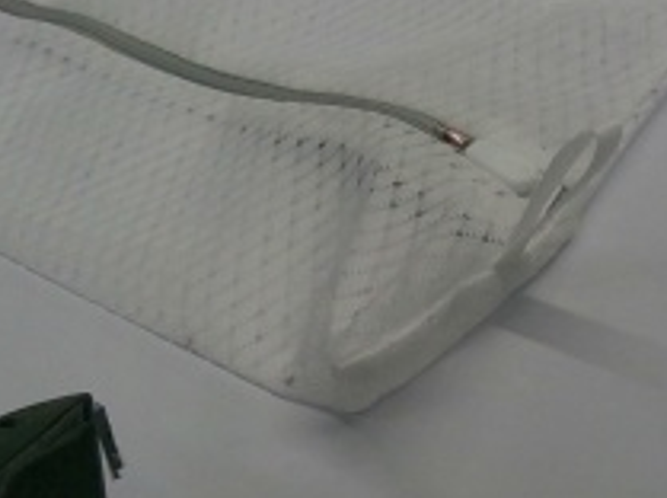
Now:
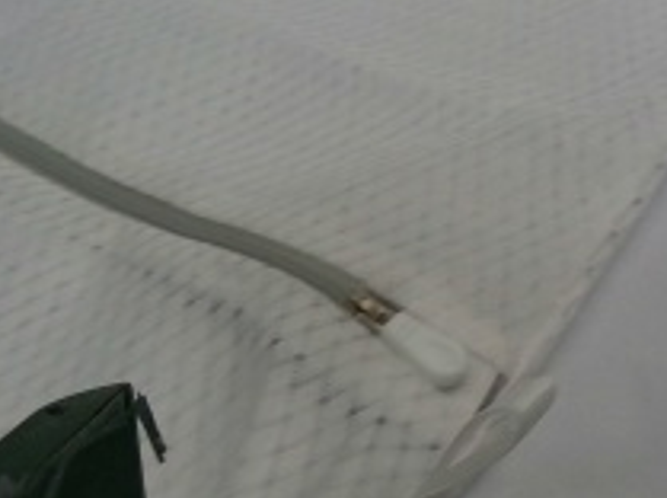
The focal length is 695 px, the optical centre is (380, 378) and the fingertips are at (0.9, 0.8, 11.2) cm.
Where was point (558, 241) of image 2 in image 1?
[608, 94]
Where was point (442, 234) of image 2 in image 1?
[509, 90]
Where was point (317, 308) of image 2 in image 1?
[410, 134]
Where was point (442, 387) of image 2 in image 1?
[516, 191]
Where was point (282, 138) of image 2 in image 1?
[364, 34]
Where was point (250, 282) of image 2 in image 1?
[350, 124]
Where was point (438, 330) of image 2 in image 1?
[511, 151]
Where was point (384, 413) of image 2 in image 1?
[469, 210]
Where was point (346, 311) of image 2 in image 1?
[434, 136]
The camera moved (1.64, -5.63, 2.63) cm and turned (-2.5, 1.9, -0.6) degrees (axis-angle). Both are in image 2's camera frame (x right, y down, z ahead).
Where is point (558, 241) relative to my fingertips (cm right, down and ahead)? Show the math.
Match in image 1: (608, 94)
Lens distortion: small
Corrected for the turn = (608, 94) rotated by (2.5, -1.9, 0.6) degrees = (590, 63)
Disparity in y = 63 - 241 = -178 px
Pixels from centre = 63 - 378 = -315 px
Depth = (focal length * move down - pixels from centre * move ahead) / disparity = (695 * (-5.63) - (-315) * 2.63) / (-178) = (-3912.85 - (-828.45)) / (-178) = -3084.4 / (-178) = 17.3 cm
Right of the camera = (x - centre x) * depth / focal length = (558 - 380) * 17.3 / 695 = 4.4 cm
Down from the camera = (y - centre y) * depth / focal length = (241 - 378) * 17.3 / 695 = -3.4 cm
From the fingertips = (right, down, depth) - fingertips = (4.4, -3.4, 17.3) - (0.9, 0.8, 11.2) = (3.5, -4.2, 6.1) cm
Would the fingertips close on that exact spot? no
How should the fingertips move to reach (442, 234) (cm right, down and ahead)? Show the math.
Match in image 1: (509, 90)
Lens distortion: small
Corrected for the turn = (509, 90) rotated by (2.5, -1.9, 0.6) degrees = (491, 57)
Disparity in y = 57 - 234 = -177 px
Pixels from centre = 57 - 378 = -321 px
Depth = (focal length * move down - pixels from centre * move ahead) / disparity = (695 * (-5.63) - (-321) * 2.63) / (-177) = (-3912.85 - (-844.23)) / (-177) = -3068.62 / (-177) = 17.3 cm
Right of the camera = (x - centre x) * depth / focal length = (442 - 380) * 17.3 / 695 = 1.5 cm
Down from the camera = (y - centre y) * depth / focal length = (234 - 378) * 17.3 / 695 = -3.6 cm
From the fingertips = (right, down, depth) - fingertips = (1.5, -3.6, 17.3) - (0.9, 0.8, 11.2) = (0.6, -4.4, 6.1) cm
Would the fingertips close on that exact spot? no
